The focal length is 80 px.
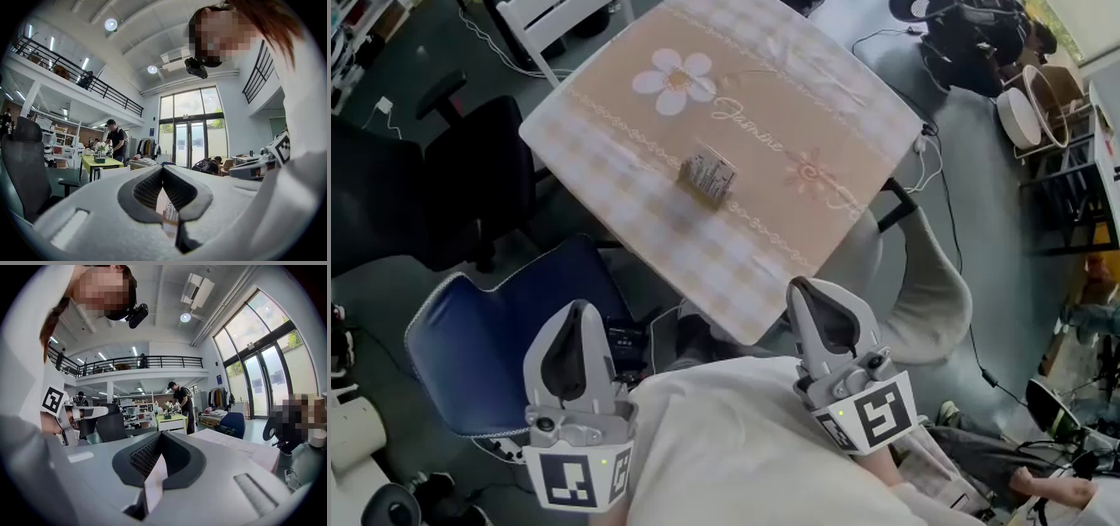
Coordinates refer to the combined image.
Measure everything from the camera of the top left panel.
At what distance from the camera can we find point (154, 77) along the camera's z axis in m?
4.898

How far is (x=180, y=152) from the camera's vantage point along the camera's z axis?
3.825 metres

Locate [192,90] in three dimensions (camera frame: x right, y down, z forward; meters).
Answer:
(1.790, -2.325, 4.223)

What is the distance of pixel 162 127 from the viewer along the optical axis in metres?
4.588

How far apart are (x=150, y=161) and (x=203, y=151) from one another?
2.462m

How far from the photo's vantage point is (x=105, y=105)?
270.9 cm

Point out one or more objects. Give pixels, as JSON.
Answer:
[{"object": "holder", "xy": [170, 212]}]

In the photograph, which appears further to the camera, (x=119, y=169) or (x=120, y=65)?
(x=120, y=65)

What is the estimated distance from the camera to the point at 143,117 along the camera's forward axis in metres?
5.014

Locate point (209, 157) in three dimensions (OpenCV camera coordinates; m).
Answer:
(2.130, 1.340, 3.106)

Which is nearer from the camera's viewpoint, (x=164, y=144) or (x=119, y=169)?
(x=119, y=169)

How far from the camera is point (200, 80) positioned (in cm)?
377.9

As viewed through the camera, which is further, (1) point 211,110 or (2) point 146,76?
(2) point 146,76

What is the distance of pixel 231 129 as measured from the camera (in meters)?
2.745

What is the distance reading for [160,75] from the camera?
4068mm

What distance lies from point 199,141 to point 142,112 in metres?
3.964

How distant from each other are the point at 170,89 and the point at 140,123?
9.530 feet

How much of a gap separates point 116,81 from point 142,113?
2.554 meters
